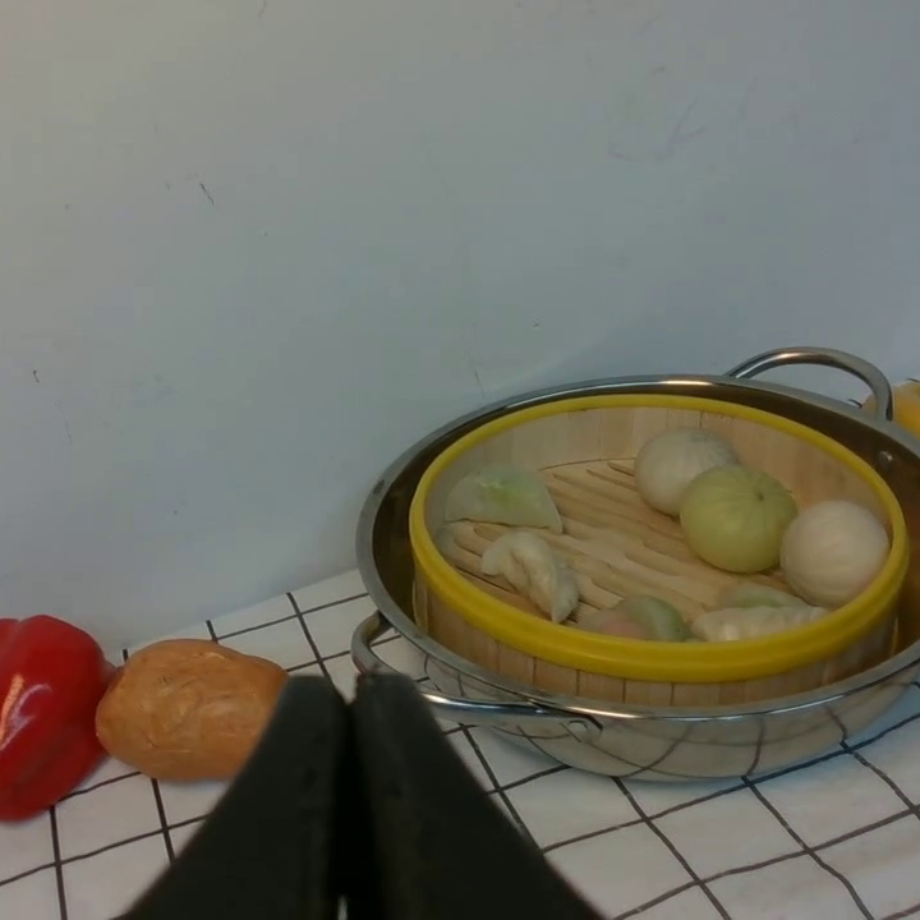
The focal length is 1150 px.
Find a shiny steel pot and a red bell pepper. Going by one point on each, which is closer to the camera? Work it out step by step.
Shiny steel pot: at (644, 743), depth ≈ 45.7 cm
Red bell pepper: at (8, 749), depth ≈ 51.1 cm
Compare the depths: 45.7 < 51.1
Closer: shiny steel pot
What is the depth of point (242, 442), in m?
0.606
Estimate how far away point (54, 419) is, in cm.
56.2
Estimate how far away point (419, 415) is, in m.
0.640
